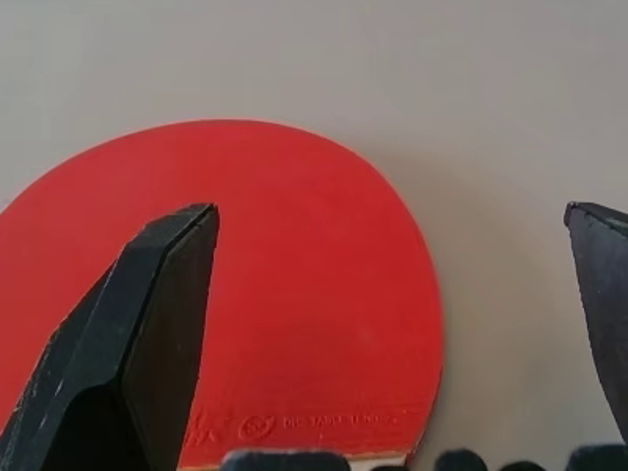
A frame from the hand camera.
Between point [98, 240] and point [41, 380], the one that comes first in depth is point [41, 380].
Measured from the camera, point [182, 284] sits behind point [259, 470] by 4.0 centimetres.
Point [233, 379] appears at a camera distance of 16.9 centimetres.
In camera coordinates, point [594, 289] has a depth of 11.1 centimetres.
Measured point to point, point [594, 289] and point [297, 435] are 8.3 centimetres apart.
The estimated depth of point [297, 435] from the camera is 15.8 centimetres.
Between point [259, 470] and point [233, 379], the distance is 10.7 centimetres.
